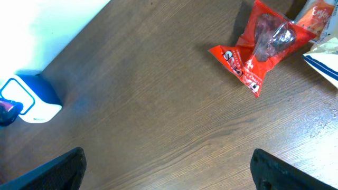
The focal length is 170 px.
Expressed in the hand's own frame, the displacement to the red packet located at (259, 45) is 0.154m to the right, 0.028m up and 0.226m forward.
